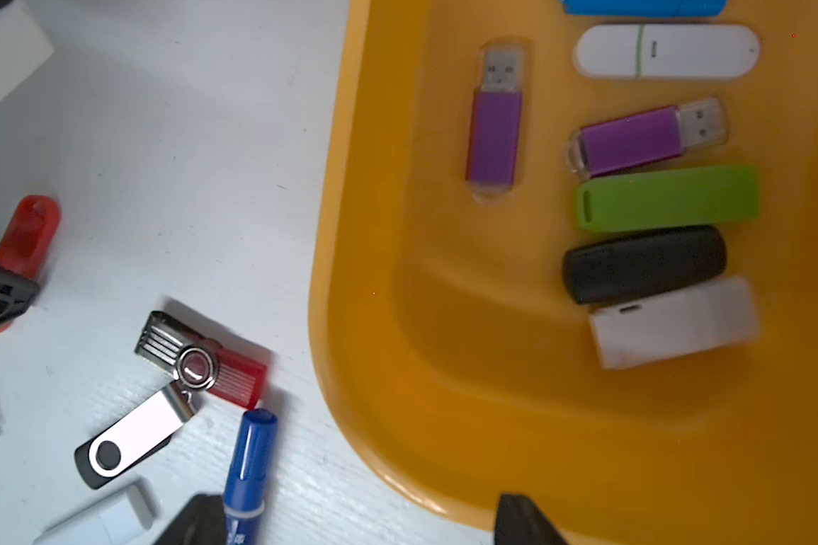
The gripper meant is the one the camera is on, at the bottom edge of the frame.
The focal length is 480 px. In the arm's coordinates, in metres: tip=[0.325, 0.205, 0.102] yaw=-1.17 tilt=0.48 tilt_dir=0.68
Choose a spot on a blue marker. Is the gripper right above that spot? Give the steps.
Blue marker: pixel (248, 475)
Spot straight below the gripper: (364, 457)
Offset right in the picture ≈ -0.051 m
Offset up in the picture ≈ -0.031 m
Picture right, in the arm's axes = (cos(yaw), sin(yaw)) = (cos(-1.17), sin(-1.17)) = (0.390, -0.921)
Picture up, in the arm's axes = (-sin(yaw), cos(yaw)) = (0.921, 0.390)
Move = offset right * picture right + offset up * picture up = -0.051 * (0.390, -0.921) + (-0.031) * (0.921, 0.390) = (-0.048, 0.035) m
Goal = tip + move = (0.325, 0.205) + (-0.048, 0.035) = (0.277, 0.240) m
Distance to move = sqrt((-0.048)^2 + 0.035^2) = 0.059 m
Lined up (within 0.02 m)? 0.059 >= 0.02, so no
